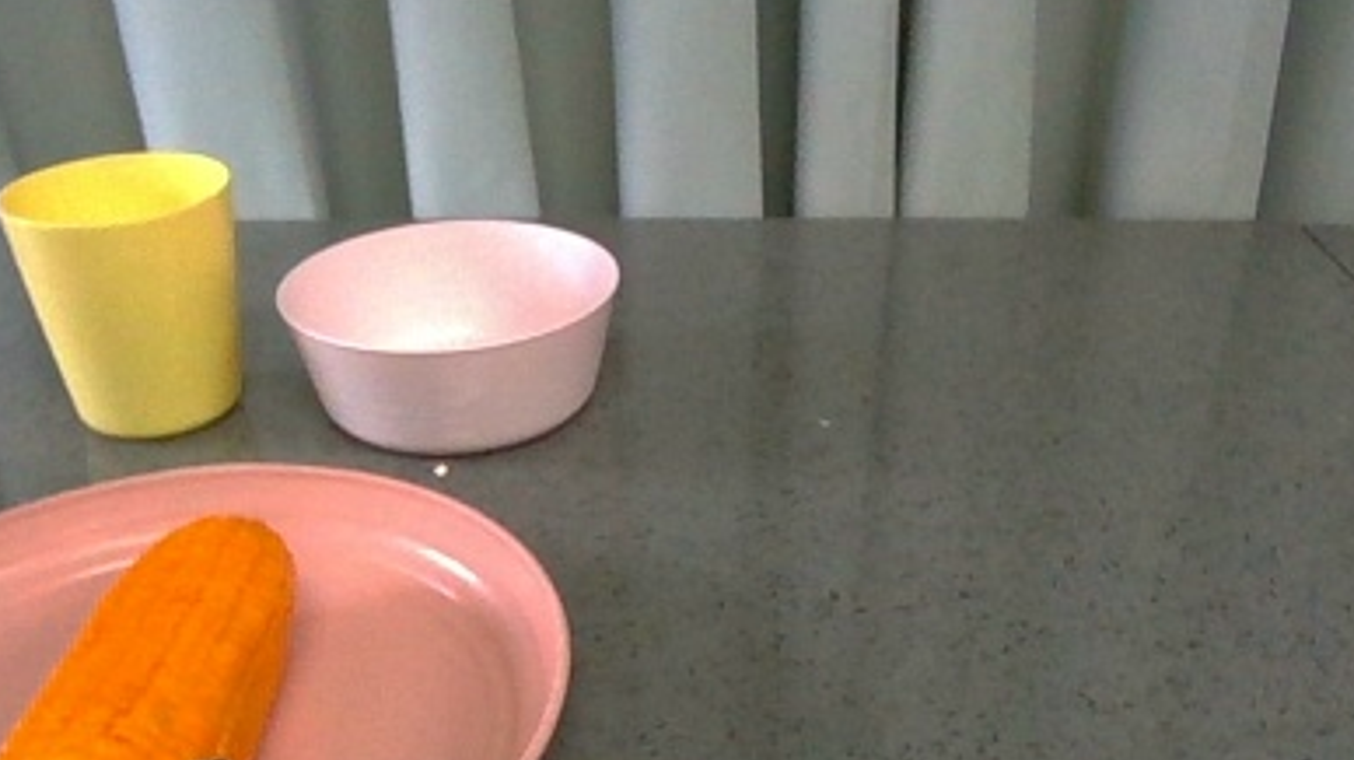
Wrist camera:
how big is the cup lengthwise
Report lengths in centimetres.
11 cm
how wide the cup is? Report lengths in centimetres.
7 cm
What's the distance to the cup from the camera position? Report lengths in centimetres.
46 cm
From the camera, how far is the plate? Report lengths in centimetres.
36 cm
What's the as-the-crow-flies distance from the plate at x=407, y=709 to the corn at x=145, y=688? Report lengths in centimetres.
8 cm
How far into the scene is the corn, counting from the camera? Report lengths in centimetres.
30 cm
